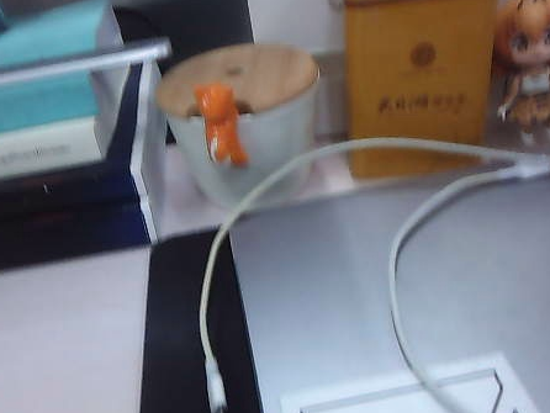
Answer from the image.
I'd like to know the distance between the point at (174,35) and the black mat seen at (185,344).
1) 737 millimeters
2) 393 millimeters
2)
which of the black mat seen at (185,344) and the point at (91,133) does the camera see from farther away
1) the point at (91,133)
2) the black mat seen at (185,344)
1)
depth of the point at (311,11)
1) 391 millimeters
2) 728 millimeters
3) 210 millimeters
1)
